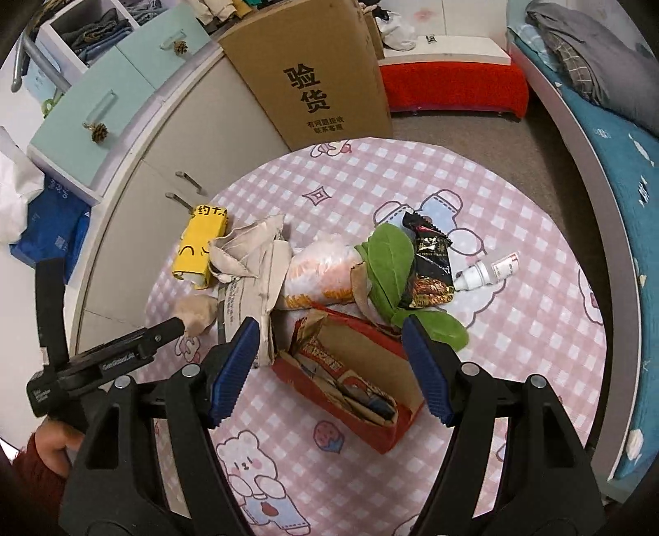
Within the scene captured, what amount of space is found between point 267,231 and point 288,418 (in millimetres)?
180

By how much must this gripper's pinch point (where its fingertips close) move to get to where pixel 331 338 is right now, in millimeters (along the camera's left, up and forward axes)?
(1, -24, 47)

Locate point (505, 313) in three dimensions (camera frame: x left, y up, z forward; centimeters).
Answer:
(-14.2, -4.9, 16.7)

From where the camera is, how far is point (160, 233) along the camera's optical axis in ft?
1.800

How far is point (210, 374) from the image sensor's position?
6.9 cm

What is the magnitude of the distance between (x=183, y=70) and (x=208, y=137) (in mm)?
321

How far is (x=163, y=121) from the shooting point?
50.3 centimetres

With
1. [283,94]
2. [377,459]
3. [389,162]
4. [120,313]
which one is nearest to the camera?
[377,459]

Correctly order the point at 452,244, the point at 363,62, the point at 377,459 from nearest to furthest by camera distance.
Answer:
the point at 377,459
the point at 452,244
the point at 363,62

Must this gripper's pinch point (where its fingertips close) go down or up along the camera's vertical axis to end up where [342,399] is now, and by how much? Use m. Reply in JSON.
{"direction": "down", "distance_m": 0.057}

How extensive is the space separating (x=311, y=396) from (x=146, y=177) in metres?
0.622

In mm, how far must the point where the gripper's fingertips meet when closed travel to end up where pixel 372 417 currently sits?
68

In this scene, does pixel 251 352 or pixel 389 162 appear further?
pixel 389 162

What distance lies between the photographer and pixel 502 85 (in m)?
0.819

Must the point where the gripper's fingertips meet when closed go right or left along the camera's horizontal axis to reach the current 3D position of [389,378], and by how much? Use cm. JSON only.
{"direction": "right", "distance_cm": 3.8}

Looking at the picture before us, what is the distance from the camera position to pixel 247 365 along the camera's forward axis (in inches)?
3.48

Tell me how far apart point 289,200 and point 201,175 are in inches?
21.28

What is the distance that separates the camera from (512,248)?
0.183m

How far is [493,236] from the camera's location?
19.4 cm

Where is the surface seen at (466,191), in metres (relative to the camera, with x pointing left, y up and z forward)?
(-0.132, 0.061, 0.218)

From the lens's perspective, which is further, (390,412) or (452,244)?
(452,244)

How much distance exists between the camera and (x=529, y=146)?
92.0cm

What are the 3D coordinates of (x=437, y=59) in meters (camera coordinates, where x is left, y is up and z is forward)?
(-0.496, 0.906, 0.844)

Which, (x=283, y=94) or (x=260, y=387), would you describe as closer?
(x=260, y=387)

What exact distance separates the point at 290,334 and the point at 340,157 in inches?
8.07

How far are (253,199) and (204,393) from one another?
0.277m

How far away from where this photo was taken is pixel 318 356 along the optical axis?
16.5 cm
